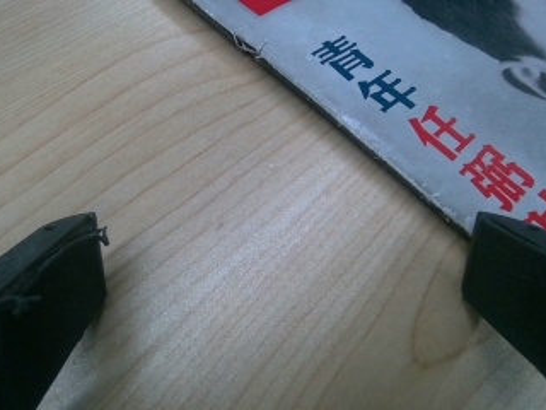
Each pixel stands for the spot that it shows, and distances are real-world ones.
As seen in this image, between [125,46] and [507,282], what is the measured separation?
0.135 m

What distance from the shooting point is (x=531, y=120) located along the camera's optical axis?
0.393ft

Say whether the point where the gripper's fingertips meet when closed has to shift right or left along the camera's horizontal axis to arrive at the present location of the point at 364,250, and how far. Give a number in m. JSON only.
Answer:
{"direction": "right", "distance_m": 0.024}

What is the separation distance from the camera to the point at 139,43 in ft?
0.433

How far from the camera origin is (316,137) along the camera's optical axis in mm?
118

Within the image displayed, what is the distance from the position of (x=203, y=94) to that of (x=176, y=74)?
0.013m

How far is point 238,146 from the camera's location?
0.376ft

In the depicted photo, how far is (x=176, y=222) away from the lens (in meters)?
0.102

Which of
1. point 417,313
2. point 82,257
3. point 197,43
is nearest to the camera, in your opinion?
point 82,257

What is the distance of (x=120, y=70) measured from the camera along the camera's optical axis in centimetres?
12.5

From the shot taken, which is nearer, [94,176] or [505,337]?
[505,337]

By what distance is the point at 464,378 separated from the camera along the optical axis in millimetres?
90

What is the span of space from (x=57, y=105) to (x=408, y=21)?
0.125 meters

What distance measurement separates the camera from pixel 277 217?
4.13 inches

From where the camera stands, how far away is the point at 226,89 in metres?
0.124

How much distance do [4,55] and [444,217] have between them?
0.157 metres

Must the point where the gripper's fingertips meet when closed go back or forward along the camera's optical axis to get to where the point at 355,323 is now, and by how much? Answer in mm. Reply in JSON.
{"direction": "back", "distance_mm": 20}

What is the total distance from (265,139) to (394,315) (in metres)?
0.062

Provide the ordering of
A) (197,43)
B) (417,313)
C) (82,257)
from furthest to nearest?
(197,43)
(417,313)
(82,257)

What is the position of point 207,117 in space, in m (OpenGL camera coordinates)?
(-0.021, 0.028, -0.119)

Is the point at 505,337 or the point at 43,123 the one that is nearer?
the point at 505,337

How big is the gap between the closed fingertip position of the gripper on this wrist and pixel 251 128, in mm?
33

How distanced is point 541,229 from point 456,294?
30mm

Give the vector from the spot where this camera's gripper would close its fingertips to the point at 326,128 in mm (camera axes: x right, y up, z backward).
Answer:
(16, 32, -6)

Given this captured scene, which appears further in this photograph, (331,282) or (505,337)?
(331,282)

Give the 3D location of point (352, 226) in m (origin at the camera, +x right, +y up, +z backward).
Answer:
(0.022, -0.006, -0.105)

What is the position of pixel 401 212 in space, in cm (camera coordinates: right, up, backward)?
(3.6, -0.2, -10.8)
